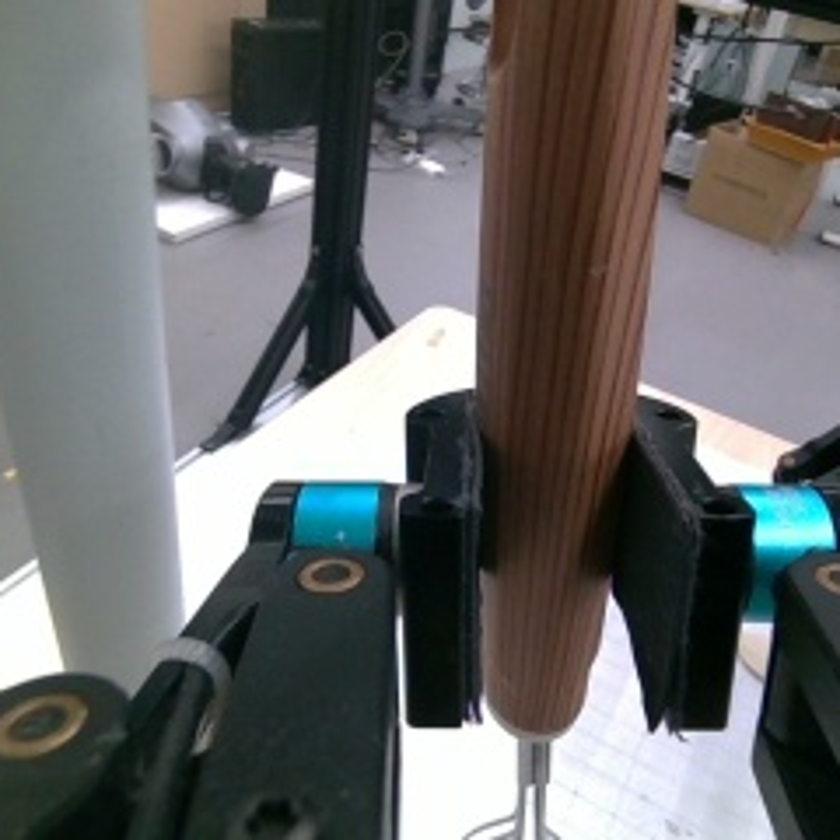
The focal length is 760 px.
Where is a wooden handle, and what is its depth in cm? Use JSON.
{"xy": [579, 50], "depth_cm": 7.1}
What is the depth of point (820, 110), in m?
2.80
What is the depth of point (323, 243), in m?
1.56
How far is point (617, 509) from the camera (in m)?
0.10
